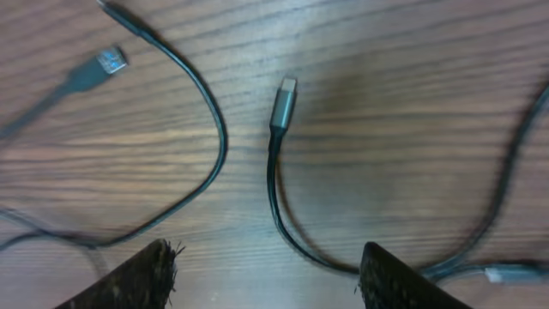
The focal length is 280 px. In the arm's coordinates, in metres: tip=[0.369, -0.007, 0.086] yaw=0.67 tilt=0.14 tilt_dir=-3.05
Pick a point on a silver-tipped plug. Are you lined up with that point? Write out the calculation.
Silver-tipped plug: pixel (285, 102)
Going straight down, the gripper lands at: (289, 160)
Offset right in the image ≈ -0.003 m
Offset up in the image ≈ 0.038 m
Image right, in the arm's axes = (cos(yaw), sin(yaw)) = (cos(0.67), sin(0.67)) = (0.784, 0.621)
Image up, in the arm's axes = (-sin(yaw), cos(yaw)) = (-0.621, 0.784)
Move = offset right * image right + offset up * image up = -0.003 * (0.784, 0.621) + 0.038 * (-0.621, 0.784) = (-0.026, 0.028) m
New position = tip + move = (0.369, -0.007) + (-0.026, 0.028) = (0.343, 0.021) m
Length of the move = sqrt((-0.026)^2 + 0.028^2) = 0.038 m
Lined up (within 0.02 m)? 0.038 >= 0.02, so no
